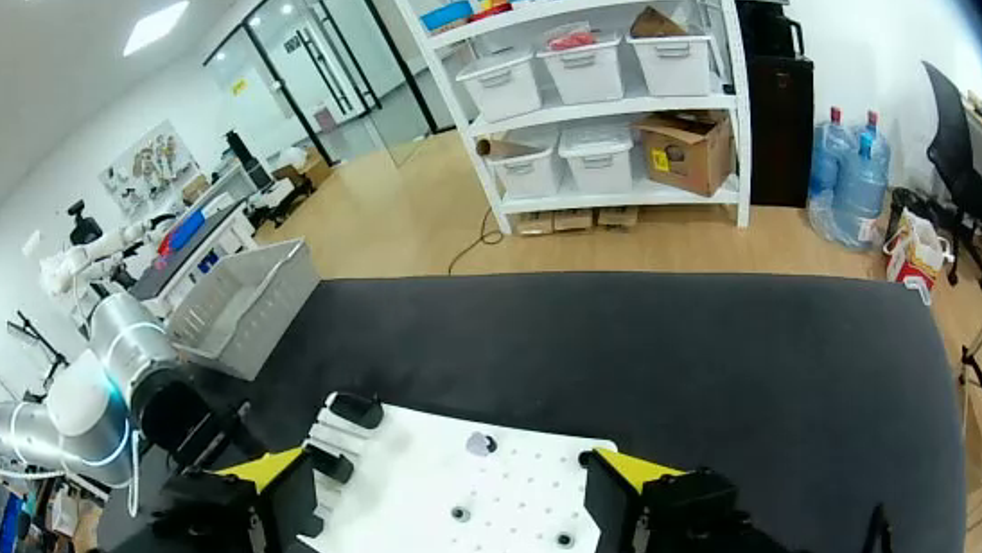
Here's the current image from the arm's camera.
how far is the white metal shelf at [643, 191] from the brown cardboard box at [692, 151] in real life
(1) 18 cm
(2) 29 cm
(2)
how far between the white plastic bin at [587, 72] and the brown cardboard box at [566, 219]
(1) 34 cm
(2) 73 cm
(2)
